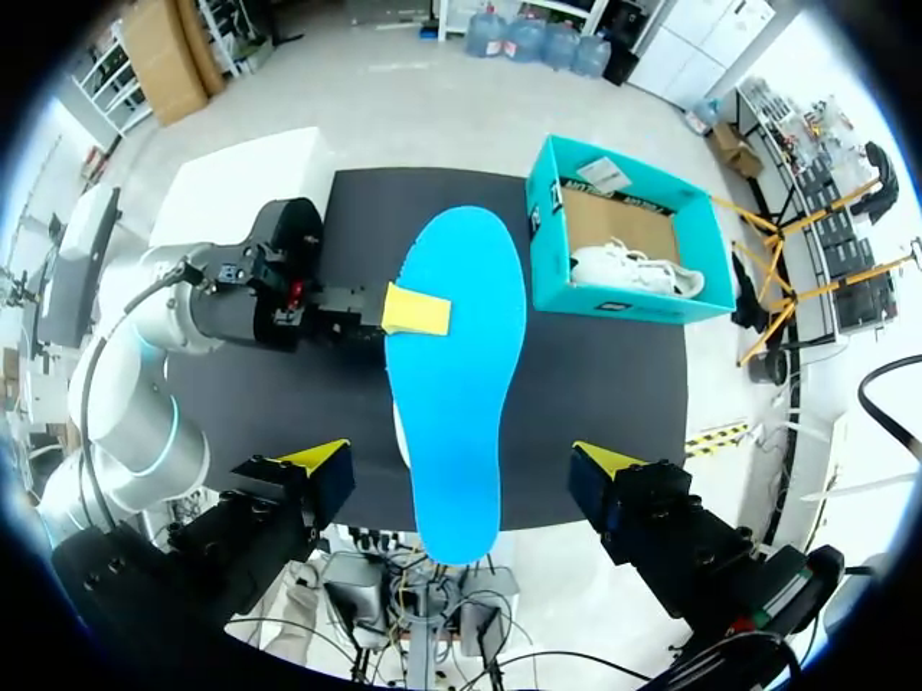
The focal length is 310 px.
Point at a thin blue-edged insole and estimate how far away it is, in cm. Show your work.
Location: (450, 380)
Edges: (389, 376), (506, 391)
Span in the image = √((506 - 389)² + (391 - 376)²) = 118 px
True span ≈ 7.3 cm
Distance from the camera = focal length × true span / span in the image = 310 × 7.3 / 118 = 19.2 cm
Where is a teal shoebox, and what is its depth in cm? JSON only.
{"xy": [591, 193], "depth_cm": 57.8}
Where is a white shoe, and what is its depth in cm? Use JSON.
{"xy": [610, 265], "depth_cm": 48.3}
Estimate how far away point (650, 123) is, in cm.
168.6
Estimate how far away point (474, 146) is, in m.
1.458
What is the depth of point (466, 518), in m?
0.186
